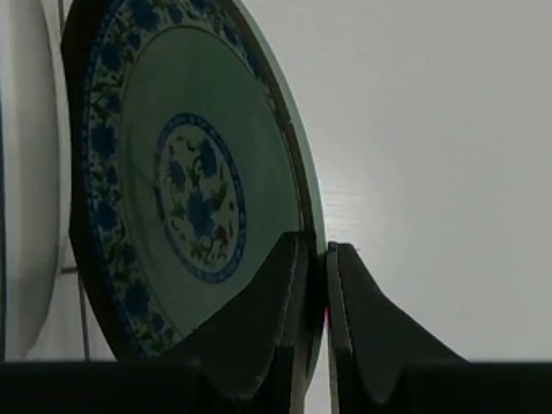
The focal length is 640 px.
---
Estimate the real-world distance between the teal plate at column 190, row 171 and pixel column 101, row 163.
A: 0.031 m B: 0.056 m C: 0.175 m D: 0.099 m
B
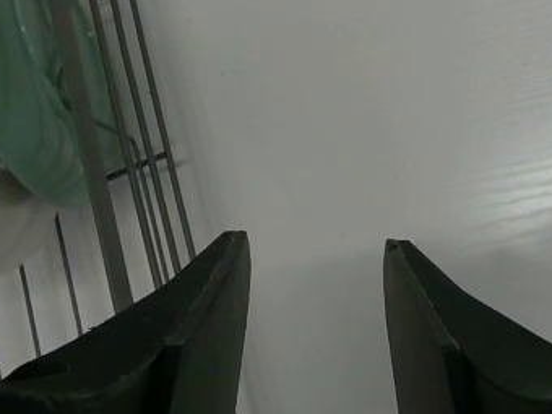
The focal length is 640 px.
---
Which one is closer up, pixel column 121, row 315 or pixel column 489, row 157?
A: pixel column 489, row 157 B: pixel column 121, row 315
B
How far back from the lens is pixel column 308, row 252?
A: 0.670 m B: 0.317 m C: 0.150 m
B
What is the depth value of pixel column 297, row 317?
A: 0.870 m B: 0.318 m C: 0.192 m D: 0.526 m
B
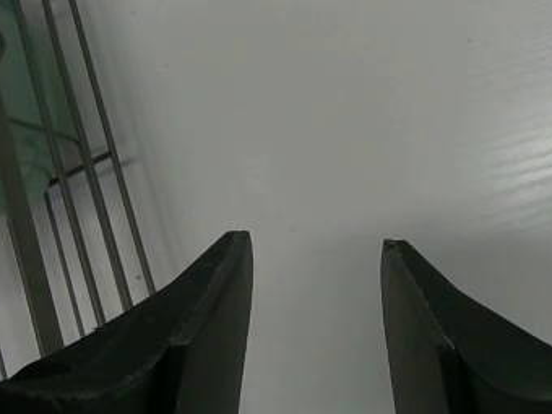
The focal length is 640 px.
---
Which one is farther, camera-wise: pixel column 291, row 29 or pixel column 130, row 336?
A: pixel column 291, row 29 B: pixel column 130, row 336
A
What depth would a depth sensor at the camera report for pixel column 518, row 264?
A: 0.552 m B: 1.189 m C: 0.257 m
C
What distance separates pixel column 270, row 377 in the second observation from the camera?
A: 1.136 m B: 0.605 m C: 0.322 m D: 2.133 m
C
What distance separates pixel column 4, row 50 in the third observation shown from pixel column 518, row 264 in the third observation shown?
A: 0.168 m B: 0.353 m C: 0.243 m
C
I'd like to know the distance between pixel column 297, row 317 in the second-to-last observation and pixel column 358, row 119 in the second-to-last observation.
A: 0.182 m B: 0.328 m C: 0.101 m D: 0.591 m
C
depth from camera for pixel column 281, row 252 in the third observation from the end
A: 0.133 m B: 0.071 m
A
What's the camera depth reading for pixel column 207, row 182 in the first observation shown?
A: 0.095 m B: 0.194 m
B
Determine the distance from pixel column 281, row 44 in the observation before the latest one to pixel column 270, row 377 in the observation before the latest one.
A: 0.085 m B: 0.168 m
B
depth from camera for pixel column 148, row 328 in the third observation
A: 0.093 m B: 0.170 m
A
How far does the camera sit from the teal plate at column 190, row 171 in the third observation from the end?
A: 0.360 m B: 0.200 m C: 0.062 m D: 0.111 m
B
